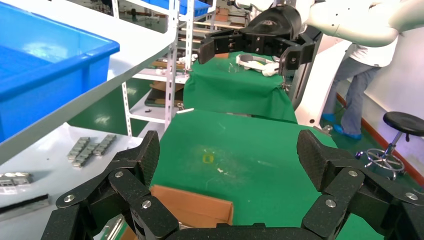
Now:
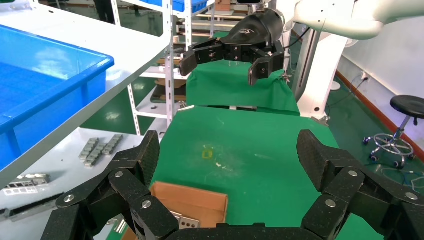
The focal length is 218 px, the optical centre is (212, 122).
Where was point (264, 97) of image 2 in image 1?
[263, 105]
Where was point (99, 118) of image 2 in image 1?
[89, 119]
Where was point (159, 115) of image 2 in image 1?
[153, 119]
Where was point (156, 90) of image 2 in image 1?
[151, 94]
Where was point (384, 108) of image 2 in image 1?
[375, 124]
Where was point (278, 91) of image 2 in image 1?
[276, 99]
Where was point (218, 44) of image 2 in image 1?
[238, 34]
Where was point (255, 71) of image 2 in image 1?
[286, 59]
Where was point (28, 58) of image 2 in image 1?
[22, 40]
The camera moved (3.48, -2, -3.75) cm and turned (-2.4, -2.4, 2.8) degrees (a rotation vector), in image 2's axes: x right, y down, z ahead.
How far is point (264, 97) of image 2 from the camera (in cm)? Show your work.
In image 1: (263, 105)
Lens distortion: small
Without the rotation = (263, 105) rotated by (2.4, 2.4, -2.8) degrees = (272, 93)
Shift in x = 272 - 264 = 8 px, too small to triangulate
Estimated depth ≈ 137.5 cm
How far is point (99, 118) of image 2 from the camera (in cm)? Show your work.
In image 1: (89, 119)
Lens distortion: small
Without the rotation = (89, 119) rotated by (2.4, 2.4, -2.8) degrees = (100, 116)
Shift in y = 116 - 118 = -2 px, too small to triangulate
Estimated depth ≈ 224.2 cm
